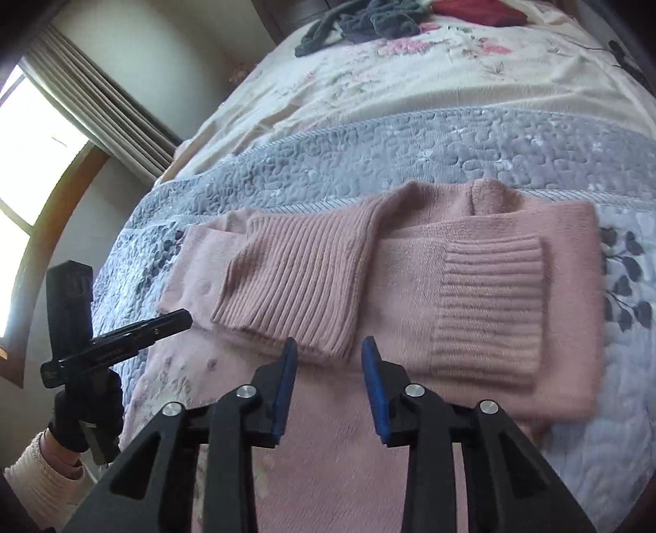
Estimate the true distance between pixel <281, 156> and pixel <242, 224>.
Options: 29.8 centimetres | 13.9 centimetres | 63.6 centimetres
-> 13.9 centimetres
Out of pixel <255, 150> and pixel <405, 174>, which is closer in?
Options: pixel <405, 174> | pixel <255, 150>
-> pixel <405, 174>
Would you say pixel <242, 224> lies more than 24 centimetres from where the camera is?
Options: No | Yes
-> Yes
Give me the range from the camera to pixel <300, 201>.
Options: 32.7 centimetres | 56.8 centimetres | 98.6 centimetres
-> 32.7 centimetres
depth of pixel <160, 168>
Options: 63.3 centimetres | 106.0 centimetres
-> 106.0 centimetres
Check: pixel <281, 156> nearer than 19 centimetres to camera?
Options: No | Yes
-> No
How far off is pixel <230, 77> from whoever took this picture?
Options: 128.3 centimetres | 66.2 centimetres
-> 128.3 centimetres
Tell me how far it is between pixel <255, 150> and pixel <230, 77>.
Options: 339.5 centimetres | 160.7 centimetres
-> 160.7 centimetres
